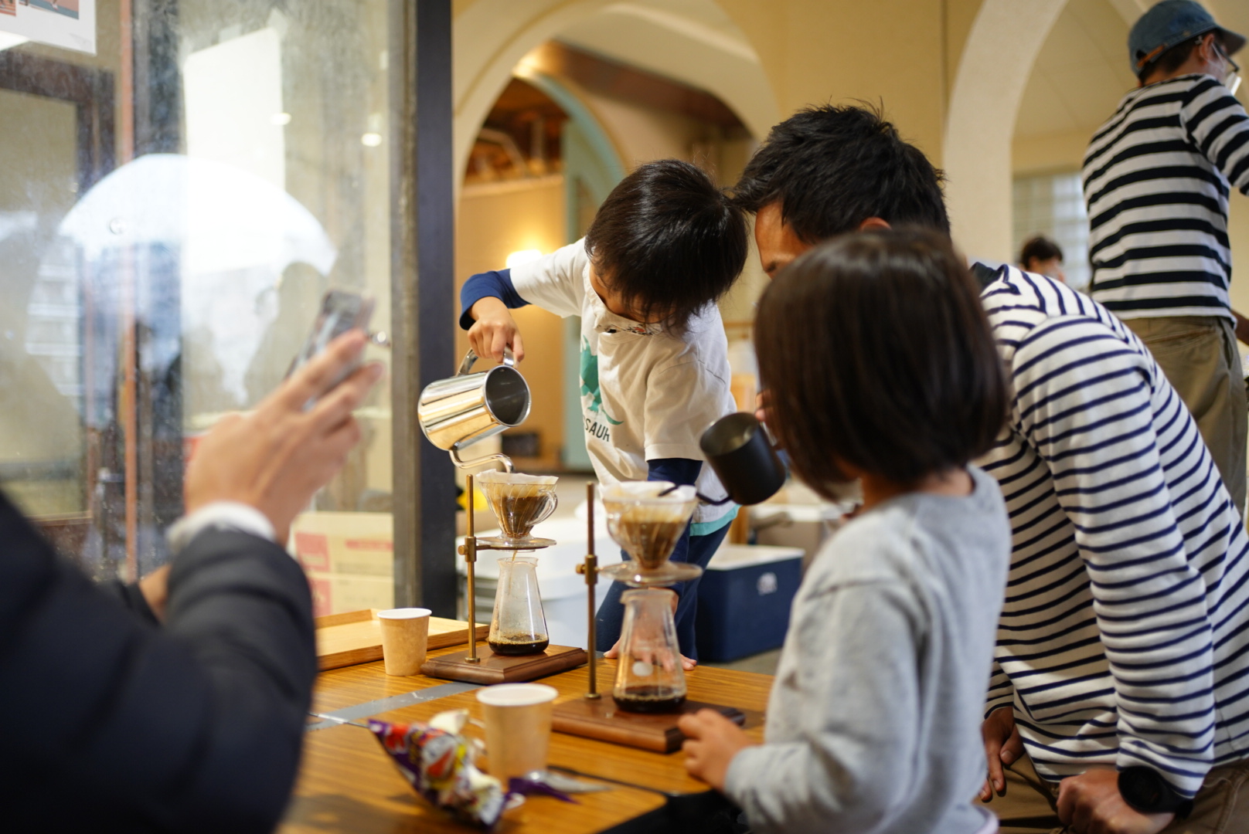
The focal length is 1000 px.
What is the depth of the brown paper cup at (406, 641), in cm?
137.7
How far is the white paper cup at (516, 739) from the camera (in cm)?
91.4
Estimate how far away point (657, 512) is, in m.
1.066
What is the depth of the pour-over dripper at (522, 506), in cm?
137.2
